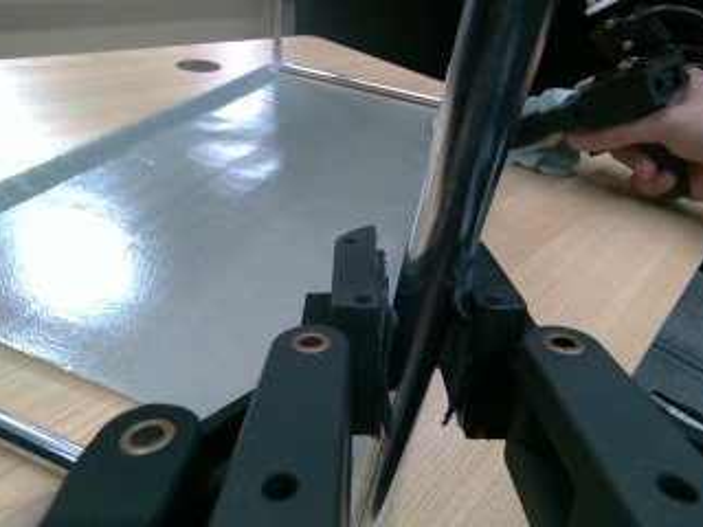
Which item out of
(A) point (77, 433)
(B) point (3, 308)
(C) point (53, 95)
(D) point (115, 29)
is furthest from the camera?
(D) point (115, 29)

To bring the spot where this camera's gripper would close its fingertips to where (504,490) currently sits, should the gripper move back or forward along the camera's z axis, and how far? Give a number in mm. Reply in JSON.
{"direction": "forward", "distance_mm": 57}

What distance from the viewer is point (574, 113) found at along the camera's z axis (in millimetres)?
365

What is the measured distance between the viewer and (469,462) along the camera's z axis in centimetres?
17.9

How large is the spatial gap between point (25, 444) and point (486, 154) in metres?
0.180

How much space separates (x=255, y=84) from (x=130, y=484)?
51.6cm

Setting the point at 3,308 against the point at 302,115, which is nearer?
the point at 3,308

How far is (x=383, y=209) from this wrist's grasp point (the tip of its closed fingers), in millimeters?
219

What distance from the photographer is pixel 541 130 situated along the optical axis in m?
0.388

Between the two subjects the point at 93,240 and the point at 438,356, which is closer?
the point at 438,356

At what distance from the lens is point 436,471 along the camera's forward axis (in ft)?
0.573

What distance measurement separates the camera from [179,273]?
249mm

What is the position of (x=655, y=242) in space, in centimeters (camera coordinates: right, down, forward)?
(21.7, -1.5, 33.5)

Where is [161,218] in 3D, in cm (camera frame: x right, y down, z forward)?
(-11.4, -2.7, 28.7)

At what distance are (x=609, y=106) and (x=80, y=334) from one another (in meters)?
0.368

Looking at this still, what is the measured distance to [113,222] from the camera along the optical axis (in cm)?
27.7

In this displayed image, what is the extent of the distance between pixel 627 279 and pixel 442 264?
26.2cm

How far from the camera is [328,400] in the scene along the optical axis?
0.199 feet

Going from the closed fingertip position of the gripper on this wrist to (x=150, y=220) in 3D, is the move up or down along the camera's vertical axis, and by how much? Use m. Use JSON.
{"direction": "up", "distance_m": 0.033}

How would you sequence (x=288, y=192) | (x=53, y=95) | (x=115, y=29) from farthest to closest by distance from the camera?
1. (x=115, y=29)
2. (x=53, y=95)
3. (x=288, y=192)

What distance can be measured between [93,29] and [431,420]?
1719 mm

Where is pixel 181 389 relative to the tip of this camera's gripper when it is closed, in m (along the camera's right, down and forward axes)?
(-0.079, 0.043, 0.078)

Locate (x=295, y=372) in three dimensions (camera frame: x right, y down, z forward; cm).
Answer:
(-0.8, 1.5, 6.6)

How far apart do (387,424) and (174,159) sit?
31.4 centimetres

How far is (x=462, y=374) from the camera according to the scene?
82 mm

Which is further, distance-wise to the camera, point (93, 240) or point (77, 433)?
point (93, 240)

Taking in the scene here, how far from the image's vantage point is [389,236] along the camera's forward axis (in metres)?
0.301
